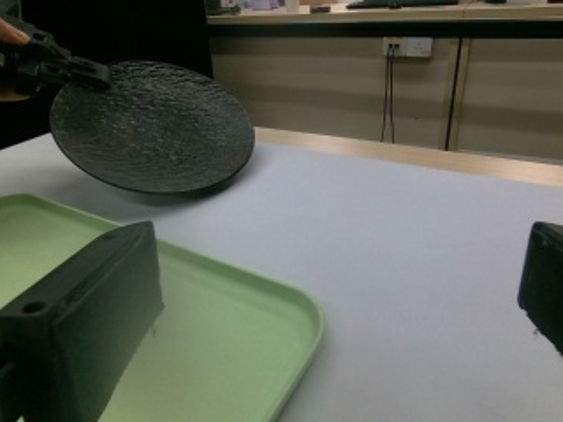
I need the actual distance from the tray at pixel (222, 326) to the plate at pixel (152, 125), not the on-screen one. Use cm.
29.3 cm
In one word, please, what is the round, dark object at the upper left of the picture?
Plate
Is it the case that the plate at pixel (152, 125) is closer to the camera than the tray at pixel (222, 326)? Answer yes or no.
no
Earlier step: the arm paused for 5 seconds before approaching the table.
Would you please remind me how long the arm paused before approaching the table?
5 seconds
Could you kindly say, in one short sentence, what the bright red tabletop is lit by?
The tabletop is actually a pale whitish colour, not bright red, and I can't see what lights it.
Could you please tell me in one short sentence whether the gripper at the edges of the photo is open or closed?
The gripper is open.
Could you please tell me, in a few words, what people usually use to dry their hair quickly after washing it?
A hair dryer
